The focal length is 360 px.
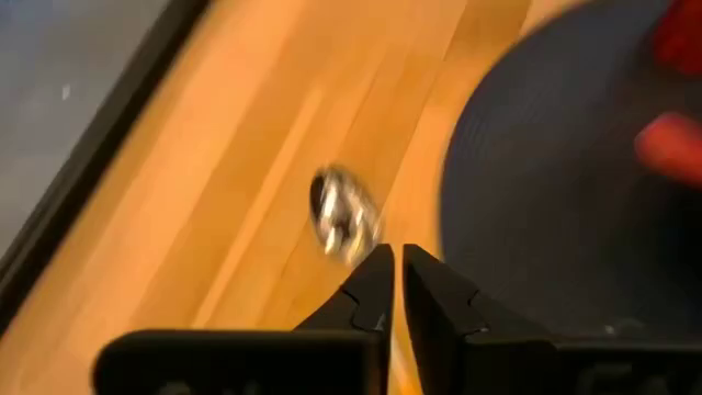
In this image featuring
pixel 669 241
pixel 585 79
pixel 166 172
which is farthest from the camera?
pixel 166 172

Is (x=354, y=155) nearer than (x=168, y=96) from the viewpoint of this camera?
Yes

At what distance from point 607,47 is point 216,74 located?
325 mm

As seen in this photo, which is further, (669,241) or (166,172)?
(166,172)

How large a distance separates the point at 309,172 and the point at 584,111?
0.664ft

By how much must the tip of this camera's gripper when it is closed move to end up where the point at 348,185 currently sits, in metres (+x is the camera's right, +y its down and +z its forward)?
(-0.015, -0.030, 0.150)

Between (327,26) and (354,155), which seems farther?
(327,26)

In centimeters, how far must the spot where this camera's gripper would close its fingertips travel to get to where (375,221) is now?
14.0

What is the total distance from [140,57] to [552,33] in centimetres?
36.5

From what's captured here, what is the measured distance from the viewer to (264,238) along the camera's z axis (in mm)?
260

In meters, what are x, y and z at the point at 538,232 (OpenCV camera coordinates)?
(0.117, 0.020, 0.225)

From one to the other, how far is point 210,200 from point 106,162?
0.377ft

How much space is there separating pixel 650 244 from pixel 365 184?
181mm

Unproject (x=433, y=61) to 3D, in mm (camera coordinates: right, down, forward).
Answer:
(65, -114, 290)

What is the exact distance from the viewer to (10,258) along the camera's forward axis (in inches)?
10.98

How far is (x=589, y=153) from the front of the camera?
0.778ft

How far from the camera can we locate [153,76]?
33.2 cm

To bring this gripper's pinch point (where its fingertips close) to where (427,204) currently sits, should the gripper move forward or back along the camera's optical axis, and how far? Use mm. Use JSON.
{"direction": "forward", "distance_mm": 137}

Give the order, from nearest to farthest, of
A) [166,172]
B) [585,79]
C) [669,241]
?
[669,241] → [585,79] → [166,172]

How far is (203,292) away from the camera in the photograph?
0.829ft

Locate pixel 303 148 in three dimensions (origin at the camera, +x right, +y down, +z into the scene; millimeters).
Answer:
(-41, -42, 282)

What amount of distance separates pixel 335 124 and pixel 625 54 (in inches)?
8.75

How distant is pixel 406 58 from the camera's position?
0.972 ft

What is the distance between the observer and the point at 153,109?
0.327 m

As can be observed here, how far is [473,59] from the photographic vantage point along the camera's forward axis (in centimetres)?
28.4

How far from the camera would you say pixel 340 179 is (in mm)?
262

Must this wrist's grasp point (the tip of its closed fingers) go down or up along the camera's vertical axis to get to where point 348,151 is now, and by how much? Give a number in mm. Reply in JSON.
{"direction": "up", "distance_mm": 57}
